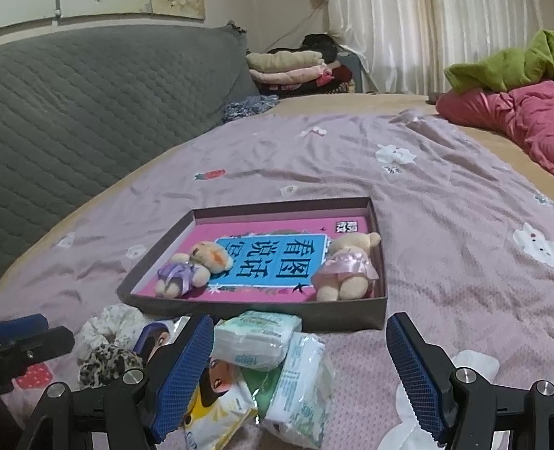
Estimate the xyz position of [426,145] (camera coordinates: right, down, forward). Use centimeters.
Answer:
(36.2, -20.0, 63.5)

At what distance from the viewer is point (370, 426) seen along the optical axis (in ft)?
0.565

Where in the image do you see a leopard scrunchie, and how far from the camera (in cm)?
(104, 364), 20.3 cm

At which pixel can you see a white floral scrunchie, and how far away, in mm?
(115, 321), 286 mm

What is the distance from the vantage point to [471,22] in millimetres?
1794

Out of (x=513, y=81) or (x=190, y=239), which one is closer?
(x=190, y=239)

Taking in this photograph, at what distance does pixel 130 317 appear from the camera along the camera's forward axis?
0.287 meters

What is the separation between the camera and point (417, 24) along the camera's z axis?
2.011 m

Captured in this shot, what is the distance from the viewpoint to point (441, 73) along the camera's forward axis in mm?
2165

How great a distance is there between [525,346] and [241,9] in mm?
2850

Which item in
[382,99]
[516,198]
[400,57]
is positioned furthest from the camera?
[400,57]

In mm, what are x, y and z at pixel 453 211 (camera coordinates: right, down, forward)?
(268, -23, 390)

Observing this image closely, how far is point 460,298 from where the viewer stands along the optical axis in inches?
10.15

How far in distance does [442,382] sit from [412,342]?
21 millimetres

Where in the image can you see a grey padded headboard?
(45, 102)

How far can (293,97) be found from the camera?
1.752 m

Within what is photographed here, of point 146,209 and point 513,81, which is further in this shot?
point 513,81

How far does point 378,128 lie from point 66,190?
35.93 inches

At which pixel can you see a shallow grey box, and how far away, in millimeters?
[355, 315], 246 millimeters

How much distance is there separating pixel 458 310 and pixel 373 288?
0.097 meters

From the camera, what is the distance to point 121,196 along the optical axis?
66.2 centimetres
